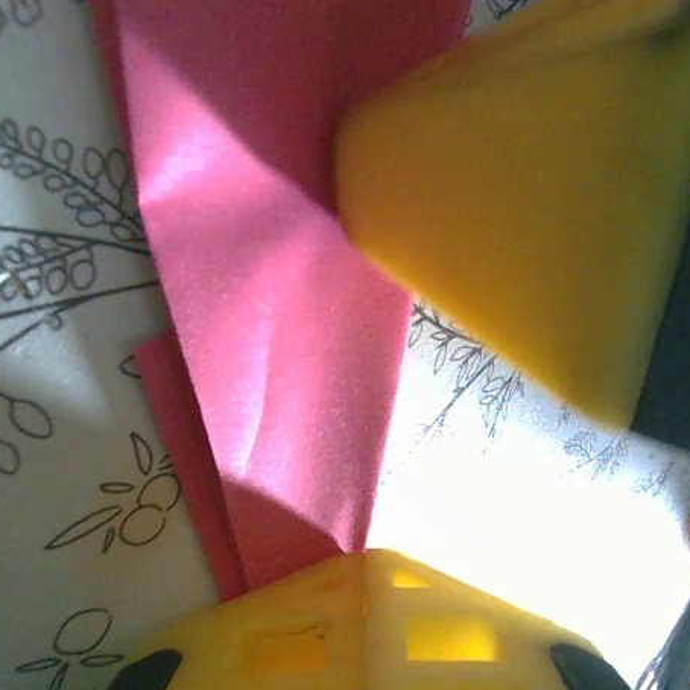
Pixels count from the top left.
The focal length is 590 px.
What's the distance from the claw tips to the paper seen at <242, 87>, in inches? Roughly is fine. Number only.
3
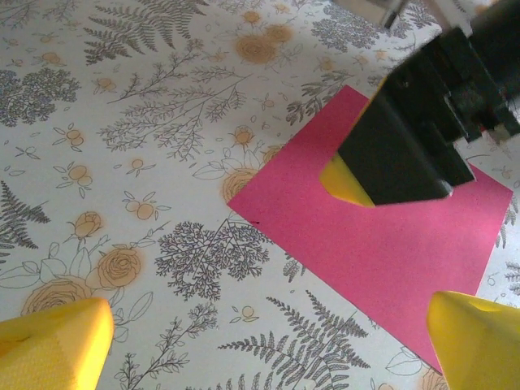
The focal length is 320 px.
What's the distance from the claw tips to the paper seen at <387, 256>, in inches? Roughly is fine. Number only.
7
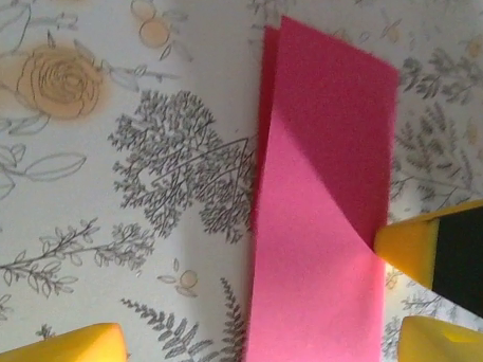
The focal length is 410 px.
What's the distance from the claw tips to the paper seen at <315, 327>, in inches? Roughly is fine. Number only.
5
